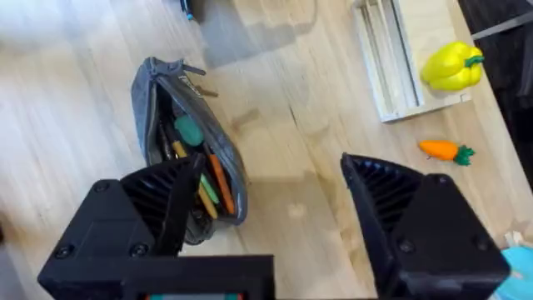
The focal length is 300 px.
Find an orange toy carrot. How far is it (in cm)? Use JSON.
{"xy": [445, 150], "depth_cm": 45.2}
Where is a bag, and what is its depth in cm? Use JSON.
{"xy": [163, 91], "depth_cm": 34.2}
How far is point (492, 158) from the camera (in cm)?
48.9
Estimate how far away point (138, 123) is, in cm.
36.9
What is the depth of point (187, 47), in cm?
43.4
